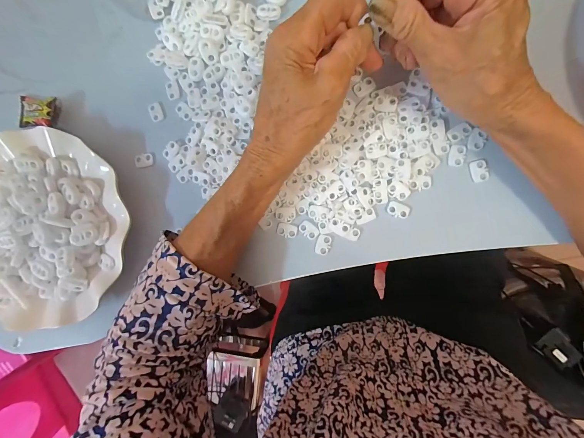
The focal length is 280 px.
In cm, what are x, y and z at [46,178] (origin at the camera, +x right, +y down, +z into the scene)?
(-23.0, -3.8, 26.2)

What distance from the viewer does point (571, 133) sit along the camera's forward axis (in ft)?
0.57

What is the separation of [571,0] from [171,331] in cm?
41.1

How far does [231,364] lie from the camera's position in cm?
84.0

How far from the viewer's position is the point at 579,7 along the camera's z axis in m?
0.23

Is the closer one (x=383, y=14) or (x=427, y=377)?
(x=383, y=14)

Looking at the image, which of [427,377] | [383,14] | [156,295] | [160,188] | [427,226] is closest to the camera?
[383,14]

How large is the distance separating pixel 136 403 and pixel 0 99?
328 mm

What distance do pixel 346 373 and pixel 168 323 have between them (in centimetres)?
19.0

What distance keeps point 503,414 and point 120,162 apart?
42.2 centimetres

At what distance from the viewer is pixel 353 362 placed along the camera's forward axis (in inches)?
12.39

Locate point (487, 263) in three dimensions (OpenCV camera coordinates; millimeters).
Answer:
(296, 67, 424)

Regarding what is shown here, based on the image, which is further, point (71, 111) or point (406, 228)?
point (71, 111)

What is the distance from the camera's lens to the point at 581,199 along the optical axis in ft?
0.64

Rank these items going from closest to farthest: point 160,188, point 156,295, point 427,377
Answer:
point 156,295 → point 160,188 → point 427,377

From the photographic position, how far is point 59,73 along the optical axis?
0.28 m

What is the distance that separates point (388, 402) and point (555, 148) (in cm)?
25.9

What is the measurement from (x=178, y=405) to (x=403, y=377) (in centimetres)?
22.7

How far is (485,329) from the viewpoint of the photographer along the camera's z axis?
0.41 meters

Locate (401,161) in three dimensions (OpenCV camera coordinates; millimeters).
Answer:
(94, -49, 240)

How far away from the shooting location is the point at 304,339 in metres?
0.40

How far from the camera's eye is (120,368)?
8.12 inches
